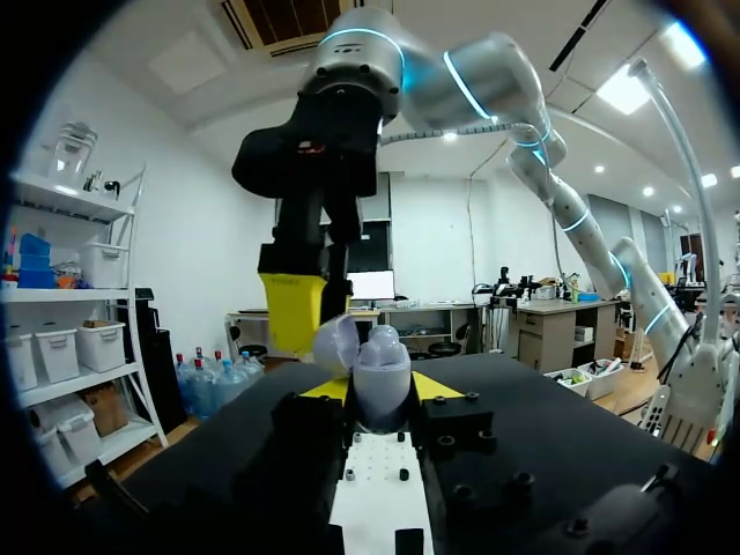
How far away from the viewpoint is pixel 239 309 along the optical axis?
255.9 cm

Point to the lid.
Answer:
[333, 342]

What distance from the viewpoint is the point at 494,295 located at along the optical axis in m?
2.03

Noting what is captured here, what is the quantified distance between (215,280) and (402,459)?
2593 millimetres

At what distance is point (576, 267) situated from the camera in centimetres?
270.7

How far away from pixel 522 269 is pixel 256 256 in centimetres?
348.9

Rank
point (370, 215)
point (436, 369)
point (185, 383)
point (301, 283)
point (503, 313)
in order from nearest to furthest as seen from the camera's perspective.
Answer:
point (301, 283), point (436, 369), point (185, 383), point (503, 313), point (370, 215)

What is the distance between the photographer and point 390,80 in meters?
0.15

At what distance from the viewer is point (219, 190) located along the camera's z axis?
2108mm

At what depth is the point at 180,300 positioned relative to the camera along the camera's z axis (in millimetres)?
1602

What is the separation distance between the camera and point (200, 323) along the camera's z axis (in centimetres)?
184.5

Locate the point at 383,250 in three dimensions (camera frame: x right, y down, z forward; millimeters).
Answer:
(27, -406, 3077)

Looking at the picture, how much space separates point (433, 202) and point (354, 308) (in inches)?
65.43

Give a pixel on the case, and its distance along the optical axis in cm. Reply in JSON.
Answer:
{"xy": [382, 375], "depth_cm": 8.8}

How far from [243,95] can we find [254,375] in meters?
2.21

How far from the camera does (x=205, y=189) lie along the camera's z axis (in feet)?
6.13

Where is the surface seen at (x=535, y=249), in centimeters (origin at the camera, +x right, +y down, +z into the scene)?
(202.9, -43.4, 271.3)

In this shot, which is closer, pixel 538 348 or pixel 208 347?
pixel 538 348

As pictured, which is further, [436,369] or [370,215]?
[370,215]
